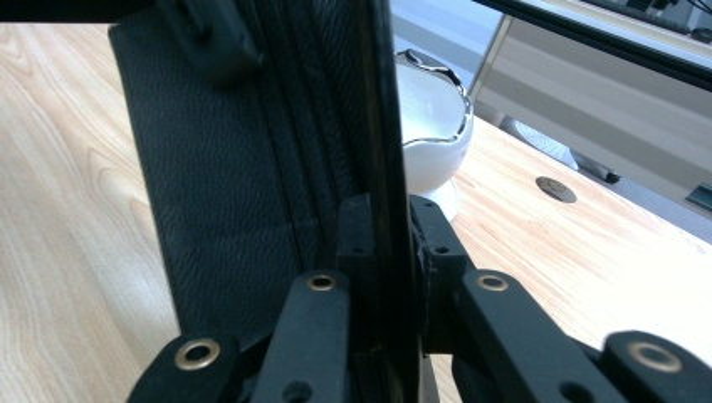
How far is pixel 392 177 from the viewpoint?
0.074 m

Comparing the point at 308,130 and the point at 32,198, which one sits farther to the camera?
the point at 32,198

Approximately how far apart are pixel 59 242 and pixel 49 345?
0.068 m

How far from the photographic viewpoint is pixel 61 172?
25.6 centimetres

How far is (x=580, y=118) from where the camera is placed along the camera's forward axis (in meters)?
1.232

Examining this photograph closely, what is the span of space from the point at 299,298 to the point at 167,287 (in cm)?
17.5

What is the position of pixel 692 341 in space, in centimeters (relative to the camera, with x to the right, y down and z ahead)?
(26.3, 11.0, 28.4)

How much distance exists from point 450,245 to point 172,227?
0.345ft

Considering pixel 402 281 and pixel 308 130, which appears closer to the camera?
pixel 402 281

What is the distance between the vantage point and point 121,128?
31.3cm

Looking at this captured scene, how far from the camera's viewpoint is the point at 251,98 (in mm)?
125

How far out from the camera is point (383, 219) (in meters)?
0.076

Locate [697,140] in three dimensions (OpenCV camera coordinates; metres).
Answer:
(1.042, -0.185, 1.104)

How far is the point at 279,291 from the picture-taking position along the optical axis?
0.443 ft

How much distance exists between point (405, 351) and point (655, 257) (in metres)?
0.413

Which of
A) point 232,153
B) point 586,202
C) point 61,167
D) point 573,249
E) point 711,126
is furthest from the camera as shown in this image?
point 711,126

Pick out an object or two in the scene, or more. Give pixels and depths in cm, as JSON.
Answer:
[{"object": "pouch", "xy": [219, 168], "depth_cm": 12.8}]

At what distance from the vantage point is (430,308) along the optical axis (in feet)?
0.252
